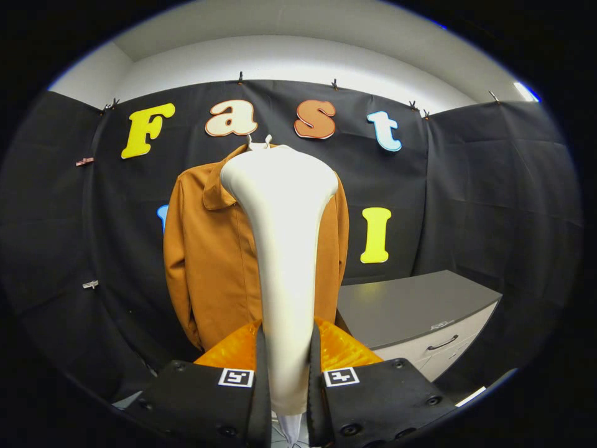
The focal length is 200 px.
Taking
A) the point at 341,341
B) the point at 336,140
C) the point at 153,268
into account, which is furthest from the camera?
the point at 336,140

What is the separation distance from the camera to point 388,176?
96.1cm

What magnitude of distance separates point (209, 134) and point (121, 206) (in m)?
0.551

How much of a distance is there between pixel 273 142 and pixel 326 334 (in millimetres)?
880

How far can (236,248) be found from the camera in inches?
16.84

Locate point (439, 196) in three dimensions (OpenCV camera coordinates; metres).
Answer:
(0.810, -0.191, 0.959)

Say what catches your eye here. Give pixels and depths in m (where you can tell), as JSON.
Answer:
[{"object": "jacket", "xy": [211, 249], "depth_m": 0.411}, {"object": "garment steamer", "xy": [282, 249], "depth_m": 0.109}, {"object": "grey counter", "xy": [410, 304], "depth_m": 0.440}, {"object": "black cloth wall", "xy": [74, 249]}]

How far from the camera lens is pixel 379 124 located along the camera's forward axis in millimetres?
918

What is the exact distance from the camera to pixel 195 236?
1.319ft

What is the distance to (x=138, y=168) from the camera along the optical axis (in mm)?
672

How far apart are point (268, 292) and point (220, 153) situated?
829 millimetres

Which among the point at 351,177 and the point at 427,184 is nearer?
the point at 351,177

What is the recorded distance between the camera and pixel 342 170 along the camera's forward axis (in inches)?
35.91

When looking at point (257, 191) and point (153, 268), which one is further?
point (153, 268)

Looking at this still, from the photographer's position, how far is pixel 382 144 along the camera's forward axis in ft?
3.026

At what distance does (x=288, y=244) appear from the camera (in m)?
0.109

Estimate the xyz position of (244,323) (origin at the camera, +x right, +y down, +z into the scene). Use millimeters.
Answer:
(-130, 276, 424)

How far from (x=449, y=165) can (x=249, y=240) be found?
1.171m
